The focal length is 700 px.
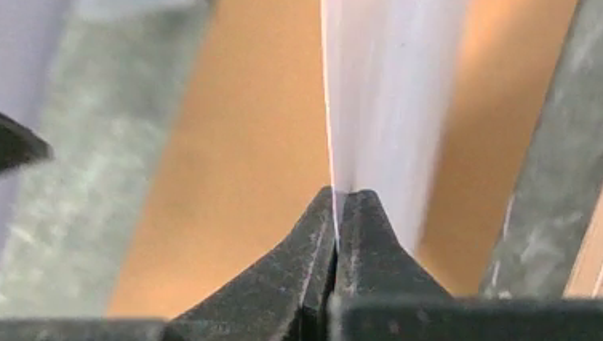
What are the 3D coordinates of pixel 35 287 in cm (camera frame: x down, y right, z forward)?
(10.8, -24.6, 68.8)

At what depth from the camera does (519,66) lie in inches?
17.02

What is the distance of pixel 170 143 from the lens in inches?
23.99

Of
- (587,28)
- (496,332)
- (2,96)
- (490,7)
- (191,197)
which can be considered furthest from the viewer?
(2,96)

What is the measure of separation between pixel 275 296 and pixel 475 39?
1.304 feet

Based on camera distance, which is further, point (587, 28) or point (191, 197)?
point (191, 197)

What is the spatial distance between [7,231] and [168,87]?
24.3cm

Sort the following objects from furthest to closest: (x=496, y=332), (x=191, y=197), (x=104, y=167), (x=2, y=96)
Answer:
(x=2, y=96) → (x=104, y=167) → (x=191, y=197) → (x=496, y=332)

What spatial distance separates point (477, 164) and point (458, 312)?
42.1cm

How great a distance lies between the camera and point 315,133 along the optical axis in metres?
0.520

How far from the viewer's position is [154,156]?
0.618 m

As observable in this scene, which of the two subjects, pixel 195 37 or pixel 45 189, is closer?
pixel 195 37

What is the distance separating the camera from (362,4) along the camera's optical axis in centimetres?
20.6

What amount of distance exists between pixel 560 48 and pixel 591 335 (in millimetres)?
421

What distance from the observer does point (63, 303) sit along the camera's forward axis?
2.170 ft

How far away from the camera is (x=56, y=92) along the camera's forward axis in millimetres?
715

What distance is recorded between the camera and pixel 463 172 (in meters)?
0.445

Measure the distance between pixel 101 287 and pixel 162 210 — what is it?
3.69 inches

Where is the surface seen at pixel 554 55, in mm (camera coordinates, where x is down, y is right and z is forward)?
(-72, 159, 419)

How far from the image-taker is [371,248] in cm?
10.6

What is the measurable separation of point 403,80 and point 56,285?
53.8 centimetres

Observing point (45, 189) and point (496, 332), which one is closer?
point (496, 332)

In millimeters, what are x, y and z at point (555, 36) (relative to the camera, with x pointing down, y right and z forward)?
(-85, 161, 420)
